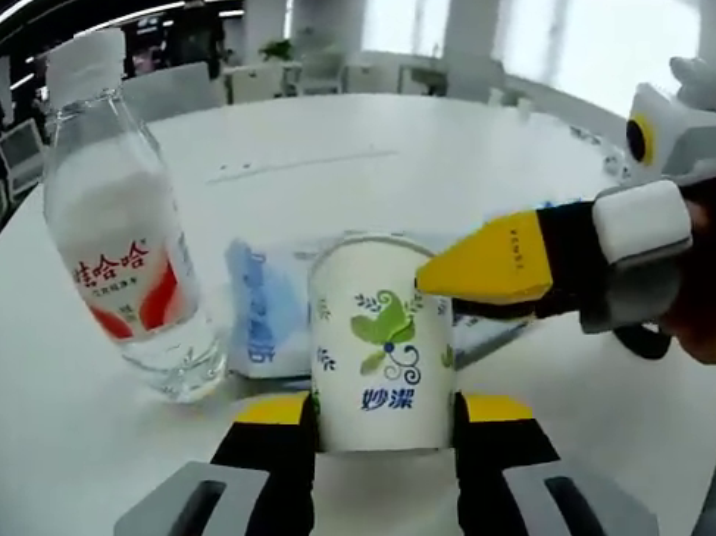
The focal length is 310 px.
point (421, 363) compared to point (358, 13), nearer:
point (421, 363)
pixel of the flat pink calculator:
not in view
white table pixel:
(359, 160)
